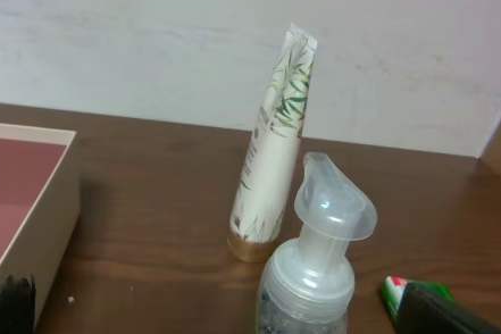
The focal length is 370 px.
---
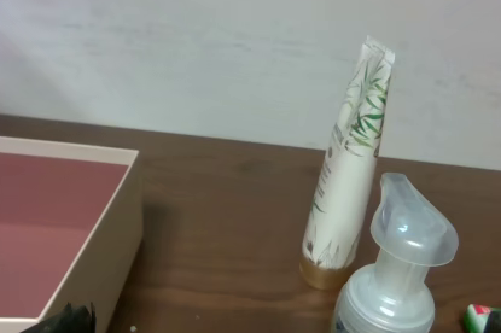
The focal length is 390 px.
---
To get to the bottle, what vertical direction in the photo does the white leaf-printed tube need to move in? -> Down
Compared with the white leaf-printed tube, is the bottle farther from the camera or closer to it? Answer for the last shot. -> Closer
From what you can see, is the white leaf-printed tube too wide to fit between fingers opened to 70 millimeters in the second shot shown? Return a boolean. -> False
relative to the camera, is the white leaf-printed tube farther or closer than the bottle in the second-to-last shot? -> Farther
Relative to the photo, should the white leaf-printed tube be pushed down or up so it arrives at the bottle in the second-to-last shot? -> Down
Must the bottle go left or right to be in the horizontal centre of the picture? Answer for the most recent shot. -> Left
